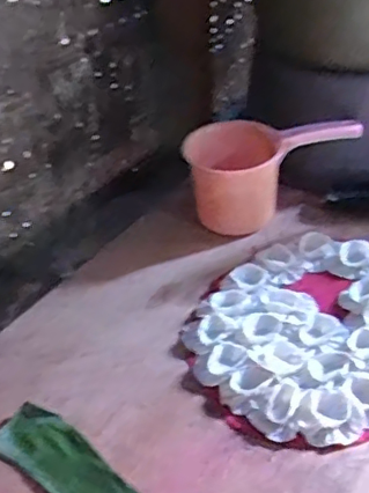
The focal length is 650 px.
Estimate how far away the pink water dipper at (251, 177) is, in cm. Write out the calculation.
Opposite edges: (185, 138), (360, 137)
Real span ≈ 25.9 cm
Span in the image = √((360 − 185)² + (138 − 137)²) = 175 px
Depth = focal length × real span ÷ span in the image = 650 × 25.9 ÷ 175 = 96.2 cm
